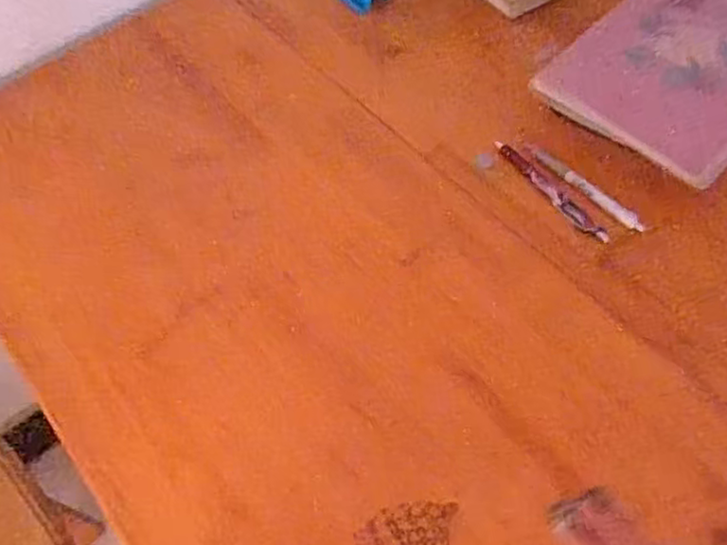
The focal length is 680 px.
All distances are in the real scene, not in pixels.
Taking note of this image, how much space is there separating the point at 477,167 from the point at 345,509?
0.329 m

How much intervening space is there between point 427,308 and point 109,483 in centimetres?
28.0

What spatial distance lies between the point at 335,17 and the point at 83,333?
436 millimetres

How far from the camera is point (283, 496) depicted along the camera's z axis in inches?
20.11

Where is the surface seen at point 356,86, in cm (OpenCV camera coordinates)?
(-0.7, -19.8, 72.5)

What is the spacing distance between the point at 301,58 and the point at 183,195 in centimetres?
20.7

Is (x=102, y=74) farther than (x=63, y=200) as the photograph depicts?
Yes

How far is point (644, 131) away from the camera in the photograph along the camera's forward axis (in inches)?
23.29

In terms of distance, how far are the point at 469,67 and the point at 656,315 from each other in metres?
0.329

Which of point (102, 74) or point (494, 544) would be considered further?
point (102, 74)

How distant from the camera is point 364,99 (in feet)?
2.323

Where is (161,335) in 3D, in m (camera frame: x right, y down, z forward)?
(-0.172, 0.053, 0.593)

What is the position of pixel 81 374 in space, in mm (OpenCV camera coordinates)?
(-226, 82, 565)

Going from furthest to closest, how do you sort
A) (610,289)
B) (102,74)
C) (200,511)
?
(102,74)
(610,289)
(200,511)

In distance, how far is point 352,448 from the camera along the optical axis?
20.74 inches

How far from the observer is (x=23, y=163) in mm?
680

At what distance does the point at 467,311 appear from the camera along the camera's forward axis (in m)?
0.578

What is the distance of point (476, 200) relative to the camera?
0.622 m

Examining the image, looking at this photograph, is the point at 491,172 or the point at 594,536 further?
the point at 491,172

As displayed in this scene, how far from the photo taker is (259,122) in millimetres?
704

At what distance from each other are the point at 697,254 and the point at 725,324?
63 millimetres

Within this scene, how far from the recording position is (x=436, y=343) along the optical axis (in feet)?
1.858

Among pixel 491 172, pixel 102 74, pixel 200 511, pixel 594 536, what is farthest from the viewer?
pixel 102 74
